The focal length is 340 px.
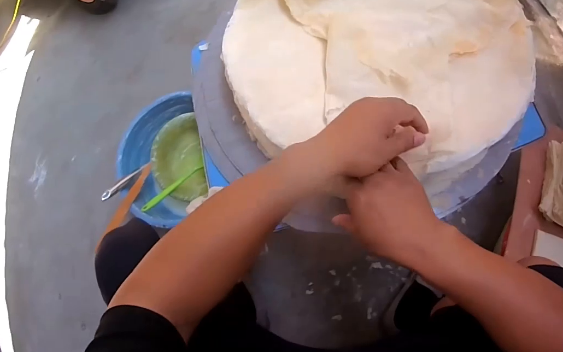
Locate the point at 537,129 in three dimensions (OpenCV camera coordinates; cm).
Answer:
(46.2, -7.1, 47.8)

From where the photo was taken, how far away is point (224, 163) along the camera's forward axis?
552 mm

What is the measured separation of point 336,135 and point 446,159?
15.3 centimetres

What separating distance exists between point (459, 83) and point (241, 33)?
0.348 metres

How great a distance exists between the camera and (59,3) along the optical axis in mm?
1269

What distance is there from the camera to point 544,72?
2.838ft

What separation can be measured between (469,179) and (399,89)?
187mm

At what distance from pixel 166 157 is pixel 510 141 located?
0.790m

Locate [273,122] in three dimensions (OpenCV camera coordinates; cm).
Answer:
(-1.2, -7.1, 45.1)

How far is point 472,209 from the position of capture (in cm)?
78.1

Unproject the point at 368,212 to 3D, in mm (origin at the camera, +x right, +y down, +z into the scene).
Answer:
(88, 39, 339)

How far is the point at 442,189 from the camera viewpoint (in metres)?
0.468

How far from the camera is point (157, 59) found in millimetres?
1041

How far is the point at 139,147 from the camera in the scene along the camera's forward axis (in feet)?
2.848

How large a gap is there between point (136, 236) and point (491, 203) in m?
0.826

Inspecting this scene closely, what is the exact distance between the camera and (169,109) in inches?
34.01

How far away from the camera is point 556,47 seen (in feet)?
2.823
